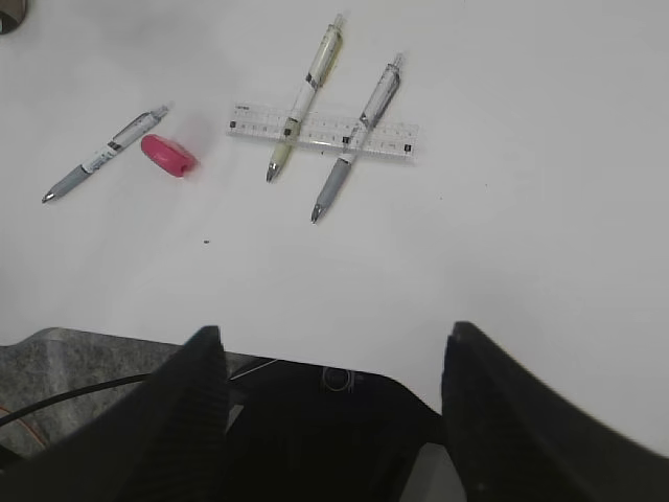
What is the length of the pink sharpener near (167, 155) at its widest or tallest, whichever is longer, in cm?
4.7 centimetres

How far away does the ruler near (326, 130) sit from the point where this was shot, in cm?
41.4 centimetres

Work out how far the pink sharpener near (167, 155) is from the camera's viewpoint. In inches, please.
16.7 inches

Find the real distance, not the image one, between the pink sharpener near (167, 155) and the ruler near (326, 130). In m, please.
0.132 metres

